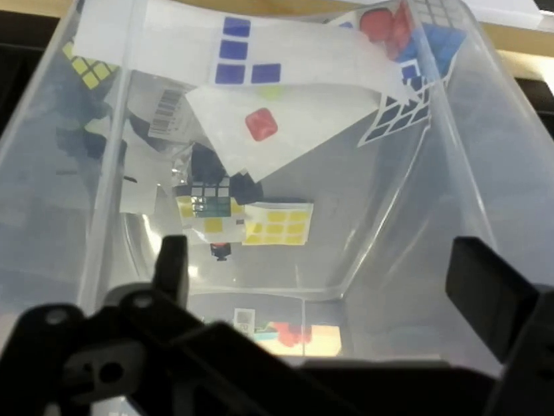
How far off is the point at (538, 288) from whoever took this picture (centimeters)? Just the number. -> 13.5
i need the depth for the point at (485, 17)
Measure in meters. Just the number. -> 0.398
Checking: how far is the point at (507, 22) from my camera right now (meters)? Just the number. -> 0.401
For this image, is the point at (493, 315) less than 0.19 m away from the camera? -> Yes.
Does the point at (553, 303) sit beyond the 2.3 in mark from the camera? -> Yes.
